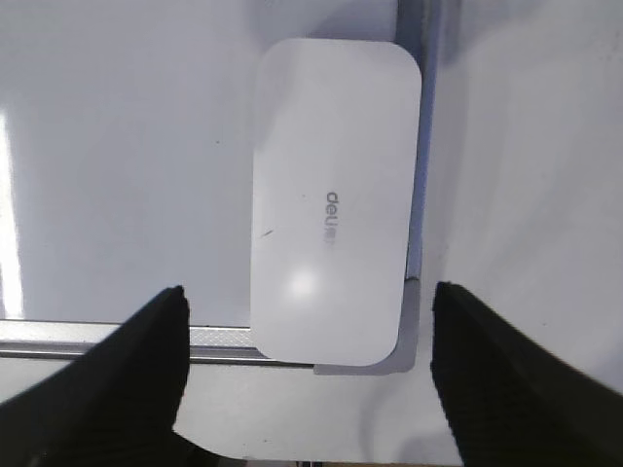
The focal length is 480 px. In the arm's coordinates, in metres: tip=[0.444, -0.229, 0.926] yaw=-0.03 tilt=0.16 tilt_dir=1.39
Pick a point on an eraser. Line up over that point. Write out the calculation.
Eraser: at (333, 199)
Going straight down, the gripper lands at: (302, 238)
Error right in the image ≈ 0.013 m
Error up in the image ≈ 0.014 m
Image right, in the arm's axes = (cos(yaw), sin(yaw)) = (cos(-0.03), sin(-0.03)) = (1.000, -0.030)
Image up, in the arm's axes = (-sin(yaw), cos(yaw)) = (0.030, 1.000)
Move = error right × image right + error up × image up = 0.013 × (1.000, -0.030) + 0.014 × (0.030, 1.000) = (0.013, 0.014) m
Target = tip + move = (0.444, -0.229) + (0.013, 0.014) = (0.457, -0.215) m
Length of the move = √(0.013² + 0.014²) = 0.019 m
Lined up to begin with (within 0.02 m)? 0.019 < 0.02, so yes
